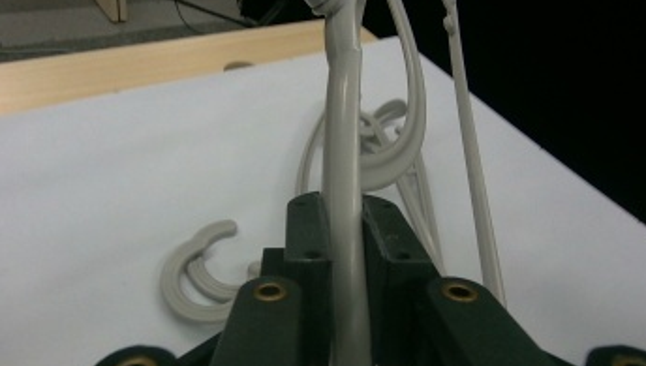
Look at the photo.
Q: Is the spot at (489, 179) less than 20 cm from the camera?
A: nope
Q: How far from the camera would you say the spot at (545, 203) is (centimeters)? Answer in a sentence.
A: From the viewpoint of this photo, the spot at (545, 203) is 43.7 cm away.
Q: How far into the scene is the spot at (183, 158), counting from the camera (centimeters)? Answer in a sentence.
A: The spot at (183, 158) has a depth from the camera of 33.3 cm.
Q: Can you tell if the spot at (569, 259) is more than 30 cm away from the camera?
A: yep
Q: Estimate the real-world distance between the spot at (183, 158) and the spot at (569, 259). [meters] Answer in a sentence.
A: The spot at (183, 158) and the spot at (569, 259) are 0.364 m apart.
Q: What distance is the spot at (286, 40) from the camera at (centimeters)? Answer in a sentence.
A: From where the picture was taken, the spot at (286, 40) is about 55.8 cm away.
